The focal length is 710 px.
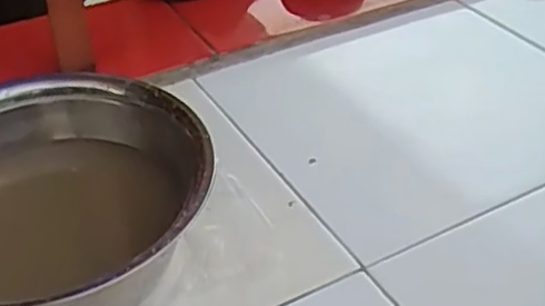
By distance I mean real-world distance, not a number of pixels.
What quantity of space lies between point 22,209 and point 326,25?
1.472ft

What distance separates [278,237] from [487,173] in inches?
24.17

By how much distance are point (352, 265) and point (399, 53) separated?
0.478 meters

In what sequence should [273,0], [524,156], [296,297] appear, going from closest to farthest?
[296,297] < [273,0] < [524,156]

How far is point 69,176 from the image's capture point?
0.638m

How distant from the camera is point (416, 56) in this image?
1.001m

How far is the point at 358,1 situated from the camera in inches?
36.57

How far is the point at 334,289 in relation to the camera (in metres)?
0.571

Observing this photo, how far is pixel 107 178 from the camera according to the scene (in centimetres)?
64.3

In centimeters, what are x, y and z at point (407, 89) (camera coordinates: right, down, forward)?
(20.1, -9.5, 105.6)

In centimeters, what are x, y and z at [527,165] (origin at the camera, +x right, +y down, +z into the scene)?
(37.6, 1.8, 105.4)

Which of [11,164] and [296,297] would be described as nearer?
[296,297]

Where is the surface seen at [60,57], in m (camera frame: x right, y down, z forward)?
(-0.242, -0.109, 0.801)

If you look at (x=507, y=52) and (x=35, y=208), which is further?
(x=507, y=52)

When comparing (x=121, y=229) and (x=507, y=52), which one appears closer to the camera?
(x=121, y=229)

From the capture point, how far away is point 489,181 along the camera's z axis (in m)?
1.123

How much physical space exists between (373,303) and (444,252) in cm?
44.0

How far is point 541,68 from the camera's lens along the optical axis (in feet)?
3.060

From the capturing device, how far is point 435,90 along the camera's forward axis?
3.485ft

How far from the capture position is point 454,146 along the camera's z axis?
1.103m

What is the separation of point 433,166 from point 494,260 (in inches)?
8.74

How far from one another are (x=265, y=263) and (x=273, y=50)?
1.165 ft

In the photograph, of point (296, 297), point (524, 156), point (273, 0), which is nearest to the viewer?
point (296, 297)
